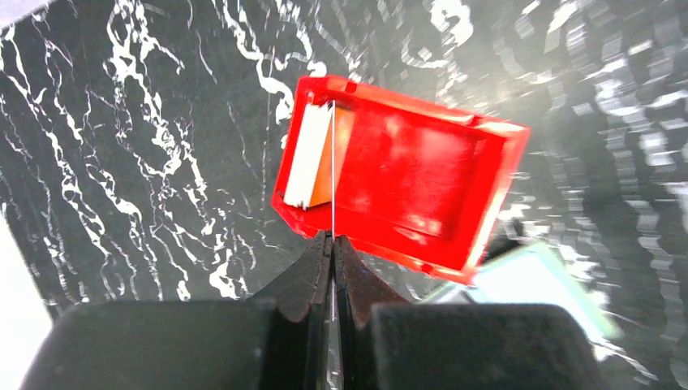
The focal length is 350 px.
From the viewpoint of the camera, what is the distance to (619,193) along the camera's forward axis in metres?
0.298

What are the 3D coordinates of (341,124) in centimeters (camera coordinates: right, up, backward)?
(0.4, 6.5, -31.0)

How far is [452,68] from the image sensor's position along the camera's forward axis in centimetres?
30.7

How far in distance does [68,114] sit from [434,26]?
0.401 m

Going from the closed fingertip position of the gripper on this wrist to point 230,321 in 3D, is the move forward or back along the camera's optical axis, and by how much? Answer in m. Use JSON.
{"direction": "back", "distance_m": 0.117}

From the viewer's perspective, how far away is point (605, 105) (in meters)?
0.289

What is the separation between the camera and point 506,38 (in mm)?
295

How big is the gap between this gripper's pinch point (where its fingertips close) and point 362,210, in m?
0.190

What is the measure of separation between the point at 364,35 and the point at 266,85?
0.104 meters

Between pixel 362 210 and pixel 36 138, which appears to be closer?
pixel 362 210

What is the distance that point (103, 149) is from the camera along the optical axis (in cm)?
38.9

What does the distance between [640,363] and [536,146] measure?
0.732 ft

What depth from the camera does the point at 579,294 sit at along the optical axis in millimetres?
286

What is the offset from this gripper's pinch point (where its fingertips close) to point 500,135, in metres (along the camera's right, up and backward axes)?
(0.113, 0.061, -0.089)

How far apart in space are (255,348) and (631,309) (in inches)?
15.70

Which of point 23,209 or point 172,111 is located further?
point 23,209

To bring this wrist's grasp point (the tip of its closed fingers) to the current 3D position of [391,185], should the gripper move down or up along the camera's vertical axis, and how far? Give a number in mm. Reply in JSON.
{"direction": "up", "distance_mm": 29}

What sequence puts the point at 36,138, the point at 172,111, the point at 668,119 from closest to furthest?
1. the point at 668,119
2. the point at 172,111
3. the point at 36,138

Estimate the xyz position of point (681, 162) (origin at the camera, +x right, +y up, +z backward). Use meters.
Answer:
(0.283, 0.029, -0.286)

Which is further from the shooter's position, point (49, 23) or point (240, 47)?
point (49, 23)

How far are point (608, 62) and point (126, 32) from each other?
452 millimetres

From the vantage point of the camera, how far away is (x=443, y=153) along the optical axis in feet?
1.013

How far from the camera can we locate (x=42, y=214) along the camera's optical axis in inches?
16.60

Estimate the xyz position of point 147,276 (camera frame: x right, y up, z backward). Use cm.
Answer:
(-22.3, -9.2, -40.7)

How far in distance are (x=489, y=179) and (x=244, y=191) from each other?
0.235m

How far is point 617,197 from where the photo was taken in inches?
11.76

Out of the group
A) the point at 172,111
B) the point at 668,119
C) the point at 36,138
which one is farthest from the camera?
the point at 36,138
